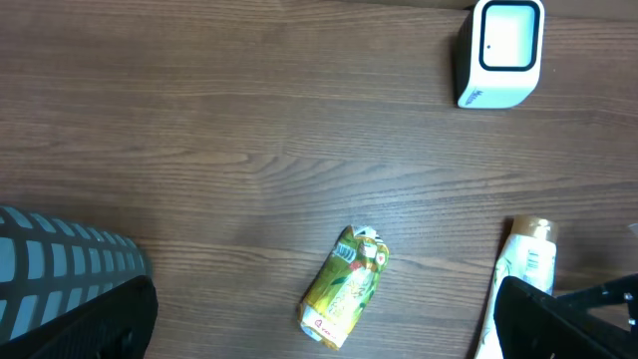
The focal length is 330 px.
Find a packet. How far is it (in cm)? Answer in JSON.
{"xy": [342, 289], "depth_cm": 36.3}
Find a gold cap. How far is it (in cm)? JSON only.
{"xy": [530, 225], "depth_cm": 40.2}
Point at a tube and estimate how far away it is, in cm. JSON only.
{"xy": [525, 262], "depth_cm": 38.4}
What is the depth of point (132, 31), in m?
0.478
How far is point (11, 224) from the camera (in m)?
0.213
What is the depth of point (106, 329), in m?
0.073
